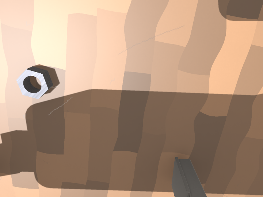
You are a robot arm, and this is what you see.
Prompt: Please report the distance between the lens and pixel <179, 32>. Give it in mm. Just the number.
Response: 95

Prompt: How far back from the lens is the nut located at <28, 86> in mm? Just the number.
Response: 101

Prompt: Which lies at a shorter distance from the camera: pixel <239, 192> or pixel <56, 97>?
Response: pixel <56, 97>

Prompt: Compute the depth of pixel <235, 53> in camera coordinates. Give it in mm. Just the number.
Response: 98

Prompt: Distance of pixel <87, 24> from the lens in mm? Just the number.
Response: 94

